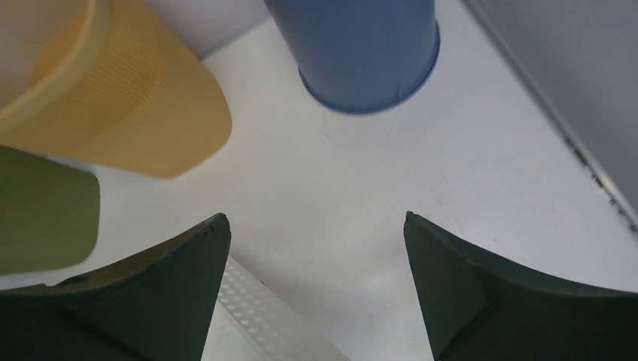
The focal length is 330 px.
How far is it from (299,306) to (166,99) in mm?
358

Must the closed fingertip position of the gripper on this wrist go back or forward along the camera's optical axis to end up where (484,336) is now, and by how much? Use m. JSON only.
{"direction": "back", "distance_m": 0.071}

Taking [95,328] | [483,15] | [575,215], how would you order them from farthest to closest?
[483,15] → [575,215] → [95,328]

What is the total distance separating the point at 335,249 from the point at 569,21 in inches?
16.67

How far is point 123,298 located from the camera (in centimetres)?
6.8

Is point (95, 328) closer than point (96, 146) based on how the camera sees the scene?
Yes

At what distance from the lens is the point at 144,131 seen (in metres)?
0.448

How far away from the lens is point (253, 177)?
0.568m

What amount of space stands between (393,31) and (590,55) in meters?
0.238

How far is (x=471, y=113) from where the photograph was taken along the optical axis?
1.610 ft

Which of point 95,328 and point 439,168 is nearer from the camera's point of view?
point 95,328

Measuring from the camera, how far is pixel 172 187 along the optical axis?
0.614 metres

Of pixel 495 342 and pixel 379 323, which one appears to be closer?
pixel 495 342

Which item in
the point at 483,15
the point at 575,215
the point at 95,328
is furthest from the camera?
the point at 483,15

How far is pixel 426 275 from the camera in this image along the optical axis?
120mm

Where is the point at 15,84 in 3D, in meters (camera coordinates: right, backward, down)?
(-0.443, -0.461, -0.134)

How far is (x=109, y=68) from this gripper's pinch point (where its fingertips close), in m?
0.337

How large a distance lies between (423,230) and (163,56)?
43.2 cm

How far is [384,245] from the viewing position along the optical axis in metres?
0.479

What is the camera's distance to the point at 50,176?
0.576 m

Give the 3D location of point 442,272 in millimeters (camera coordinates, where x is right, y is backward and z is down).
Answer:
(39, -104, 31)

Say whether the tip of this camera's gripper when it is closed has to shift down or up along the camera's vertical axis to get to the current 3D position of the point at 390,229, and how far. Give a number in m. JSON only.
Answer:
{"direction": "down", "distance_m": 0.059}

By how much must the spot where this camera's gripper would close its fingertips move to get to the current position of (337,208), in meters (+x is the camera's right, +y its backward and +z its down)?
(0.027, -0.363, 0.030)

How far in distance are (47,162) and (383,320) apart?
64.7cm

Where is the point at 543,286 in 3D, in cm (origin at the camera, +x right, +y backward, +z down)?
(4.7, -6.8, 2.3)

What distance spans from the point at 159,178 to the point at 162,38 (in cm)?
28.7

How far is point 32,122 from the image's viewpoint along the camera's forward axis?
34.5 centimetres
